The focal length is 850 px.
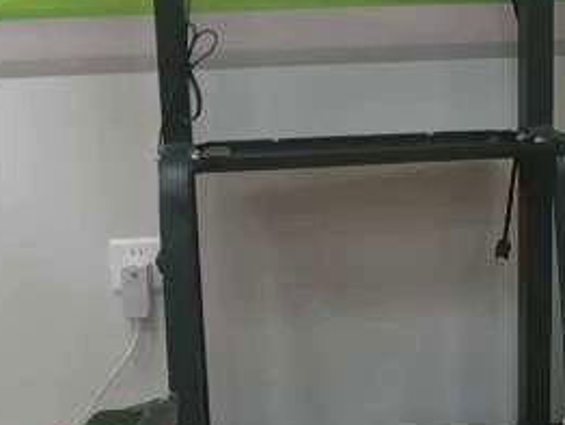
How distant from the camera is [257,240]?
1351 millimetres

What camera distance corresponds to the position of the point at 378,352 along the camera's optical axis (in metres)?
1.388

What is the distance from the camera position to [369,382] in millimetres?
1396

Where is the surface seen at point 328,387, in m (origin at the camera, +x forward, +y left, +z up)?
(1.395, -0.078, -0.289)

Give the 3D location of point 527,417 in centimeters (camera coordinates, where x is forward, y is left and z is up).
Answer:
(129.7, -38.4, -32.1)

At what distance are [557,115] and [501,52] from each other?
0.135 meters

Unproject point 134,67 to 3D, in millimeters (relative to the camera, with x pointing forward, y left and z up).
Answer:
(1303, 223, 220)

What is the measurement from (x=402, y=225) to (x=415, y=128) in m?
0.157

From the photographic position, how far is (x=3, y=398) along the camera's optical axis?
1.390 m

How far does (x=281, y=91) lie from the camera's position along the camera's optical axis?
1.315m

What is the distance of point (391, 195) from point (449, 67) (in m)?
0.220

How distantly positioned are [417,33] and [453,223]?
30.7 centimetres

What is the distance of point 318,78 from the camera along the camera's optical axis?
4.302 feet

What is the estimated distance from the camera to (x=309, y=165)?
102.9cm

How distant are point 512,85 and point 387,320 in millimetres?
429

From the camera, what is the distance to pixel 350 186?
133.9cm

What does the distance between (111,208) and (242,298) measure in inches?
9.90

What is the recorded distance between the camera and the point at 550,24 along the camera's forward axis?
1183 mm
